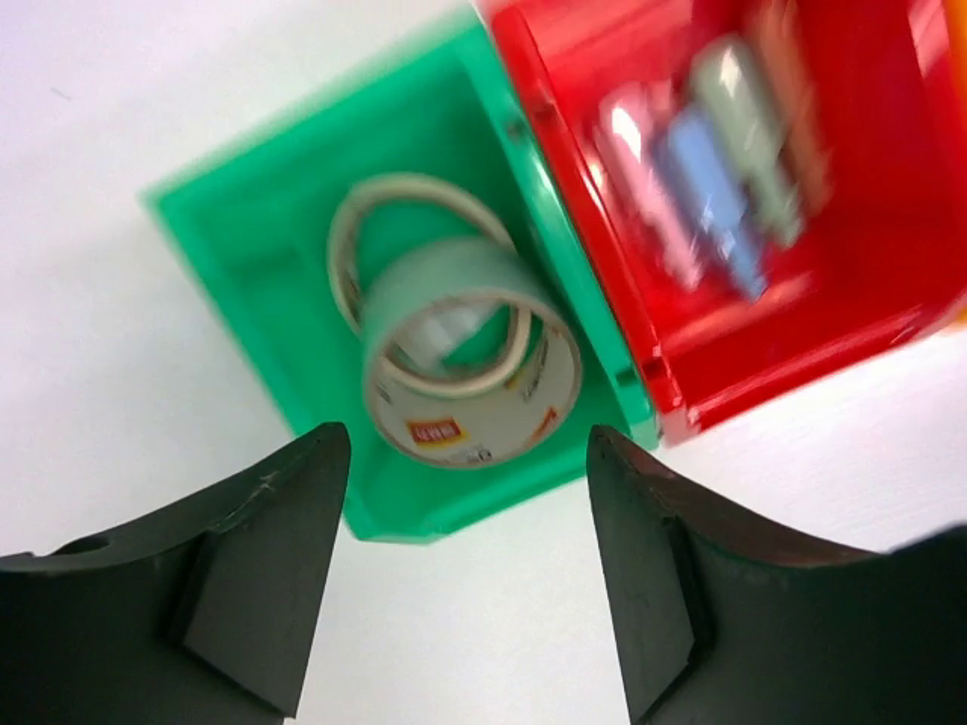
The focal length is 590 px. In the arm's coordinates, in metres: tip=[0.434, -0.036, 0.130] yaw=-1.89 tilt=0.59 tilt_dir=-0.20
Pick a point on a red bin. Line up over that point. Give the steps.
Red bin: pixel (871, 280)
Where the gripper would land: (497, 328)
Offset right in the image ≈ 0.152 m
Offset up in the image ≈ 0.023 m
Image right, in the arm's axes = (cos(yaw), sin(yaw)) = (cos(-1.89), sin(-1.89)) = (-0.314, -0.949)
Image up, in the arm's axes = (-sin(yaw), cos(yaw)) = (0.949, -0.314)
Move = offset right · image right + offset up · image up = 0.152 · (-0.314, -0.949) + 0.023 · (0.949, -0.314) = (-0.026, -0.151) m
Target = tip + move = (0.434, -0.036) + (-0.026, -0.151) = (0.408, -0.187) m
Length of the move = √((-0.026)² + (-0.151)²) = 0.153 m
Lined up already (within 0.02 m)? 0.153 ≥ 0.02, so no
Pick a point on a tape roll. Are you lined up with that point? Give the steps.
Tape roll: pixel (488, 429)
Where the gripper would land: (497, 328)
Offset right in the image ≈ -0.003 m
Offset up in the image ≈ -0.037 m
Image right, in the arm's axes = (cos(yaw), sin(yaw)) = (cos(-1.89), sin(-1.89)) = (-0.314, -0.949)
Image up, in the arm's axes = (-sin(yaw), cos(yaw)) = (0.949, -0.314)
Move = offset right · image right + offset up · image up = -0.003 · (-0.314, -0.949) + (-0.037) · (0.949, -0.314) = (-0.034, 0.014) m
Target = tip + move = (0.434, -0.036) + (-0.034, 0.014) = (0.400, -0.022) m
Length of the move = √((-0.034)² + 0.014²) = 0.037 m
Lined up (within 0.02 m)? 0.037 ≥ 0.02, so no
